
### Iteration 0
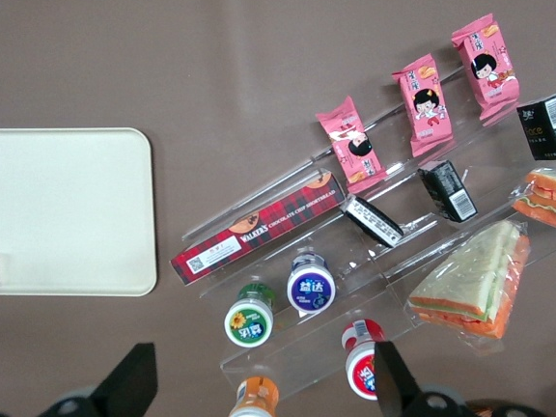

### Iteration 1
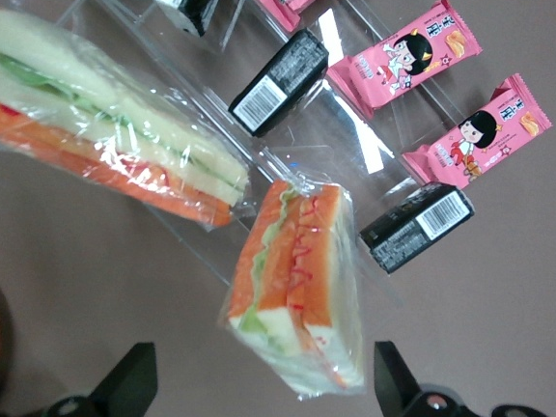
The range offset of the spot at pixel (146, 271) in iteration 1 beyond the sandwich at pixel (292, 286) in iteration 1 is 255 millimeters.

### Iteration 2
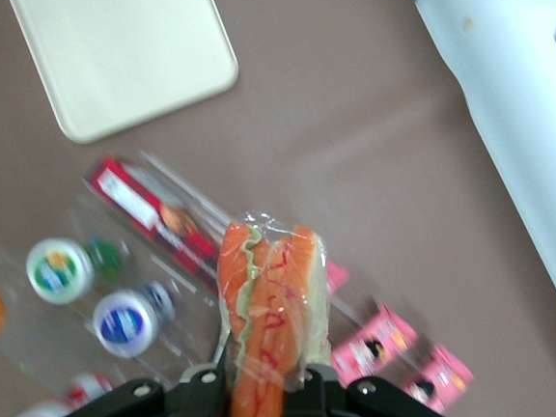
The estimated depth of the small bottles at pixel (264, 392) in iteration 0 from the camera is 422 millimeters.

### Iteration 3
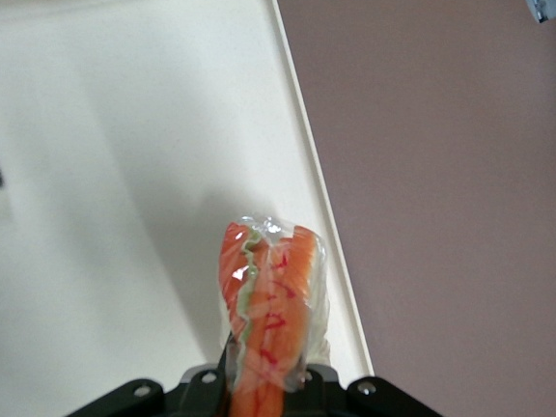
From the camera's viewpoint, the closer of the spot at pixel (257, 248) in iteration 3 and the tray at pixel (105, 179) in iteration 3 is the spot at pixel (257, 248) in iteration 3.
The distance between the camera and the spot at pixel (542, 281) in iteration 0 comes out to 562 millimeters.
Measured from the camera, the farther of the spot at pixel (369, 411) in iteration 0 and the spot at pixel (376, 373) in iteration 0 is the spot at pixel (369, 411) in iteration 0.
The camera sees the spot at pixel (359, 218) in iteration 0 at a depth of 431 millimeters.
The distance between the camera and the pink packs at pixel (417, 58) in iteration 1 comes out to 307 millimeters.
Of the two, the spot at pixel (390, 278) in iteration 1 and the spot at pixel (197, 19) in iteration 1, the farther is the spot at pixel (390, 278) in iteration 1.
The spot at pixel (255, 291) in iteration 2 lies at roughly 148 millimeters from the camera.
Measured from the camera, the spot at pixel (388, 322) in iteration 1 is 407 millimeters away.
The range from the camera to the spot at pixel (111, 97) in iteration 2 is 539 millimeters.
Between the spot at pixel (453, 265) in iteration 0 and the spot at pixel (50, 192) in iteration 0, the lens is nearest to the spot at pixel (453, 265) in iteration 0.
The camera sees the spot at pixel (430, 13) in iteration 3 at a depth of 280 millimeters.
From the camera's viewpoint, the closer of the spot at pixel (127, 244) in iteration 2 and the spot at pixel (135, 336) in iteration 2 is the spot at pixel (135, 336) in iteration 2.
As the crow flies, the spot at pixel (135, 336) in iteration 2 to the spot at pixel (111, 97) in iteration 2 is 348 millimeters.
